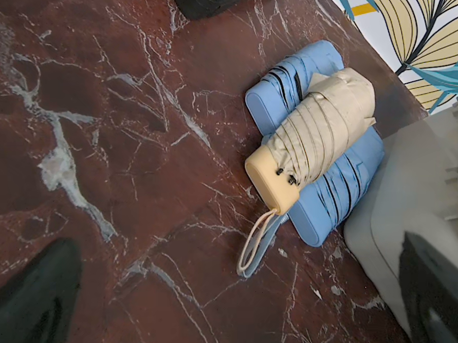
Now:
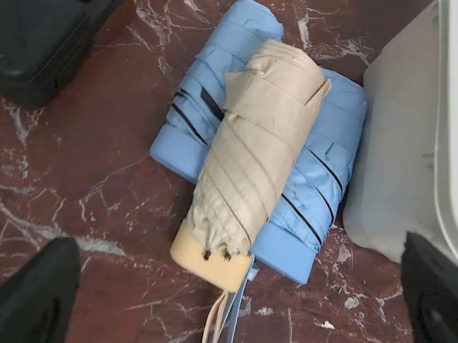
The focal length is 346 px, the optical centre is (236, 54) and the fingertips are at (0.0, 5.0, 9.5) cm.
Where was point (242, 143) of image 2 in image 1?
[323, 114]
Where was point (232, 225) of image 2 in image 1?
[302, 161]
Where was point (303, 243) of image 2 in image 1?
[327, 214]
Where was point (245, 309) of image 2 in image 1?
[271, 241]
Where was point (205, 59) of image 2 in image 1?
[301, 58]
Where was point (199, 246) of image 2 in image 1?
[274, 163]
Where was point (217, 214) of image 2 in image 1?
[294, 149]
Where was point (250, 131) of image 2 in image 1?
[331, 110]
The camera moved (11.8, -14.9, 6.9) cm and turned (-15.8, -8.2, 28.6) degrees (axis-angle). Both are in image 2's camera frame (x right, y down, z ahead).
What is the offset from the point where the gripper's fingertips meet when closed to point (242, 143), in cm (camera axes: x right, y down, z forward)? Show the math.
Match in image 1: (323, 114)
Lens distortion: small
With the camera's turn undone = (323, 114) rotated by (15.8, 8.2, -28.6) degrees = (373, -42)
Disparity in y = -42 − 143 = -185 px
Pixels from centre = -42 − 54 = -96 px
Depth = (focal length × move down − pixels from centre × move ahead) ÷ disparity = (346 × (-14.9) − (-96) × 6.9) ÷ (-185) = (-5155.4 − (-662.4)) ÷ (-185) = -4493 ÷ (-185) = 24.3 cm
Right of the camera ≈ 0.5 cm
Down from the camera ≈ 5.9 cm
Offset = (right, down, depth) − fingertips = (0.5, 5.9, 24.3) − (0.0, 5.0, 9.5) = (0.5, 0.9, 14.8) cm
Is that point where the fingertips would close? no
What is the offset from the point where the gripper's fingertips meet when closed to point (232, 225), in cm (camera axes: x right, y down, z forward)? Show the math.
Match in image 1: (302, 161)
Lens distortion: small
With the camera's turn undone = (302, 161) rotated by (15.8, 8.2, -28.6) degrees = (371, 12)
Disparity in y = 12 − 225 = -213 px
Pixels from centre = 12 − 54 = -42 px
Depth = (focal length × move down − pixels from centre × move ahead) ÷ disparity = (346 × (-14.9) − (-42) × 6.9) ÷ (-213) = (-5155.4 − (-289.8)) ÷ (-213) = -4865.6 ÷ (-213) = 22.8 cm
Right of the camera ≈ -0.2 cm
Down from the camera ≈ 10.6 cm
Offset = (right, down, depth) − fingertips = (-0.2, 10.6, 22.8) − (0.0, 5.0, 9.5) = (-0.2, 5.6, 13.3) cm
Is that point where the fingertips would close? no
